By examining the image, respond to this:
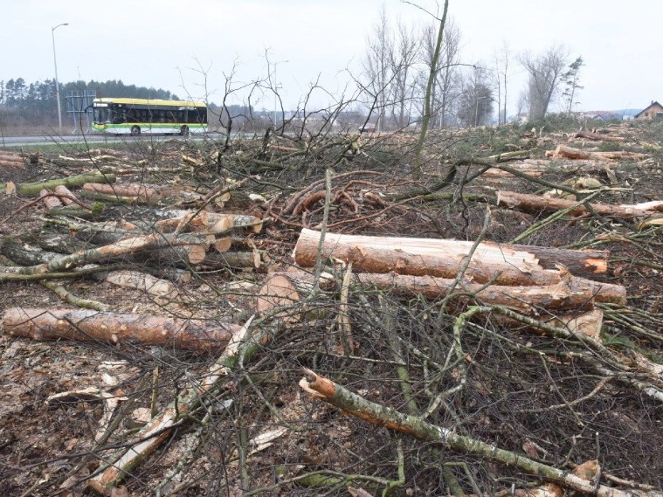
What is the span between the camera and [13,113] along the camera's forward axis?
29957 millimetres

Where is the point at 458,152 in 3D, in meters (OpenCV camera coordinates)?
(3.22, -2.44, 13.39)

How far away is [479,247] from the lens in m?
4.25

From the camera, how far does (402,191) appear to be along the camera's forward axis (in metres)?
6.87

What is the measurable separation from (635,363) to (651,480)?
1053 mm

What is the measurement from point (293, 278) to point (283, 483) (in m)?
1.91

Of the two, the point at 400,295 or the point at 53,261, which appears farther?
the point at 53,261

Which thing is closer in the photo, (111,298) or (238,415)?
(238,415)

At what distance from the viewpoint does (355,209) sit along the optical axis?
231 inches

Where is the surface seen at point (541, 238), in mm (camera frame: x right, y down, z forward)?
(2284, -105, 5748)

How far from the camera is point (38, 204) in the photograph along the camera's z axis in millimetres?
8581

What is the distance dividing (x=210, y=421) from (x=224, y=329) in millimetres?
836

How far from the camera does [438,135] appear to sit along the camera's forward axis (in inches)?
425

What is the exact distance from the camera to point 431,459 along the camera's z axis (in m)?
2.49

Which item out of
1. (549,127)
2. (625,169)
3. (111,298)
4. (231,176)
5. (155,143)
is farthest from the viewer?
(549,127)

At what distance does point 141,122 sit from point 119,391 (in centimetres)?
2041

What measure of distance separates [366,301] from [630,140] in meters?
18.3

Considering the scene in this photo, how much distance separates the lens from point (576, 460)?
2.76 m

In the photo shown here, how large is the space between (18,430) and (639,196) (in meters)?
8.47

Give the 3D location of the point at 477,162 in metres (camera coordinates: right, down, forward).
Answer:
(1.59, -0.94, 5.75)

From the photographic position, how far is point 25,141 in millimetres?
22302

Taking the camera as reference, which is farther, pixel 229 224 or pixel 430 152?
pixel 430 152

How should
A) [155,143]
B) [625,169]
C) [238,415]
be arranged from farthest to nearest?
[155,143], [625,169], [238,415]
